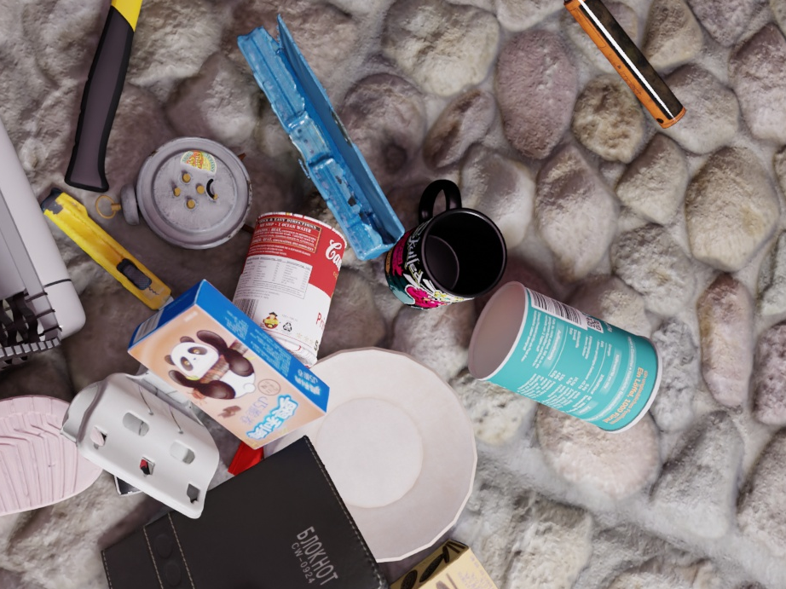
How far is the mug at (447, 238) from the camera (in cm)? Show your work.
Endpoints: (445, 179), (445, 305)
Physical span: about 11.8 cm
Span in pixels = 305 - 179 = 126 px
Focal length: about 780 px
Depth = focal length * physical span / span in pixels = 780 * 11.8 / 126 = 73.0 cm
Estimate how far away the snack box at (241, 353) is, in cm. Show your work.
Endpoints: (158, 310), (297, 429)
Physical span: about 15.2 cm
Span in pixels = sqrt((297 - 158)^2 + (429 - 310)^2) = 183 px
Depth = focal length * physical span / span in pixels = 780 * 15.2 / 183 = 64.8 cm
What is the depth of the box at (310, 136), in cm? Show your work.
Endpoints: (254, 28), (385, 253)
Physical span: about 24.1 cm
Span in pixels = sqrt((385 - 254)^2 + (253 - 28)^2) = 260 px
Depth = focal length * physical span / span in pixels = 780 * 24.1 / 260 = 72.3 cm
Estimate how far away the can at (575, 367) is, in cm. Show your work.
Endpoints: (476, 323), (656, 395)
Physical span: about 18.5 cm
Span in pixels = sqrt((656 - 476)^2 + (395 - 323)^2) = 194 px
Depth = focal length * physical span / span in pixels = 780 * 18.5 / 194 = 74.4 cm
